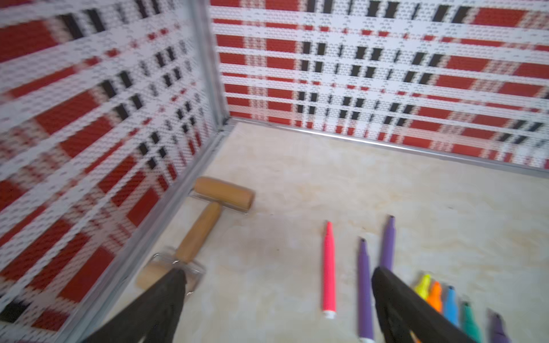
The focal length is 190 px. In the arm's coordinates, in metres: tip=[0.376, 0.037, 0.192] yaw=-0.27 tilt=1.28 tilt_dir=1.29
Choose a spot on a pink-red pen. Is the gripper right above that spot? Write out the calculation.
Pink-red pen: pixel (329, 267)
Spot straight below the gripper: (276, 340)
Error right in the picture ≈ 0.075 m
Error up in the picture ≈ 0.074 m
Picture right, in the arm's axes = (cos(yaw), sin(yaw)) = (cos(-0.27), sin(-0.27)) = (0.964, -0.267)
Picture up, in the arm's axes = (-sin(yaw), cos(yaw)) = (0.267, 0.964)
Move = error right · picture right + error up · picture up = 0.075 · (0.964, -0.267) + 0.074 · (0.267, 0.964) = (0.092, 0.051) m
Target = tip + move = (0.376, 0.037) + (0.092, 0.051) = (0.468, 0.088) m
Distance to move = √(0.092² + 0.051²) = 0.105 m
Lined up (within 0.02 m)? 0.105 ≥ 0.02, so no
